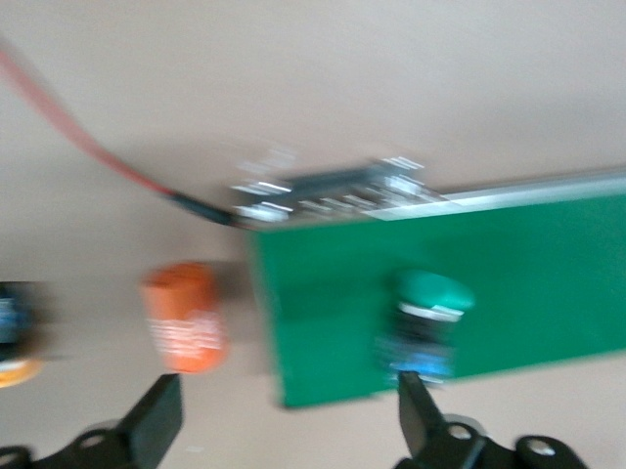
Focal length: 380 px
Please tell me the depth of the spot at pixel (138,282) as seen from the camera.
0.316m
distance from camera to the spot at pixel (550,38)?
0.284m
Less than 0.1m between the lens and the spot at pixel (598,91)?
no
Figure out whether the spot at pixel (345,188) or the spot at pixel (71,320) is nearer the camera.
the spot at pixel (345,188)
How far does the spot at pixel (263,455) lie from the point of view of this shot?
0.405m
Can you tell if the spot at pixel (309,323) is more than 0.4m away from the camera?
no
Compute the norm of the vector from the spot at pixel (345,188) to the spot at pixel (71,320).
0.261m
